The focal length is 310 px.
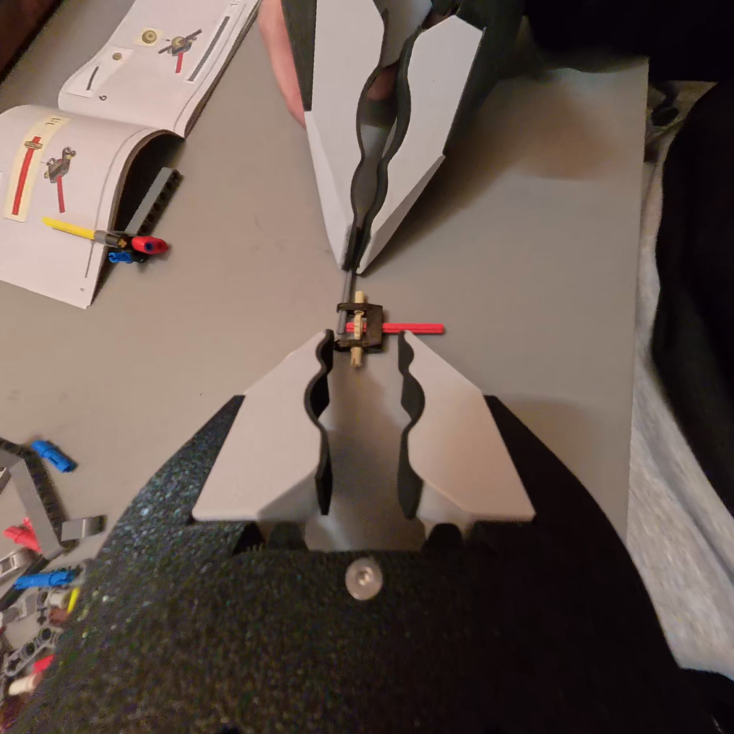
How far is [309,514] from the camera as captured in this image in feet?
0.24

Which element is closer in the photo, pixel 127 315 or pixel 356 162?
pixel 356 162

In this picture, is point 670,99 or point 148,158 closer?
point 148,158

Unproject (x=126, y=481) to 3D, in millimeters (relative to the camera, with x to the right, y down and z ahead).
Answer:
(-118, 56, 151)

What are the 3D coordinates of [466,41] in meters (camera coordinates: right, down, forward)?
(0.038, -0.125, 0.118)

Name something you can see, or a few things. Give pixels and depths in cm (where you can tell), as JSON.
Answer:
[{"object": "open instruction booklet", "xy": [59, 179], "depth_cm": 17.8}, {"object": "small assembly", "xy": [359, 327], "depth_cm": 15.1}, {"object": "red axle", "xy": [413, 328]}, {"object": "grey table", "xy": [516, 278], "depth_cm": 16.1}]

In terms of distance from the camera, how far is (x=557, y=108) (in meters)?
0.18

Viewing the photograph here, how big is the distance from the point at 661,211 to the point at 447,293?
17.0cm

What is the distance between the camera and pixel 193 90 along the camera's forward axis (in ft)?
0.69

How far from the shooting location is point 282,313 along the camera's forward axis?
167 millimetres

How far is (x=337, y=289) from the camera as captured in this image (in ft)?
0.55

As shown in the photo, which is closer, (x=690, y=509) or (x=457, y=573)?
(x=457, y=573)

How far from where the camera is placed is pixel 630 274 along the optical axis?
0.16 metres

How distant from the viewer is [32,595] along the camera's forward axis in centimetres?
13.8

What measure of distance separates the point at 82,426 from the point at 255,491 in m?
0.15

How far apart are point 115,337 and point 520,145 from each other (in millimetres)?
257

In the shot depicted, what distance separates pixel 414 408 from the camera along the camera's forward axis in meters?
0.10

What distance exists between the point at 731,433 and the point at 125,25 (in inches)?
18.86
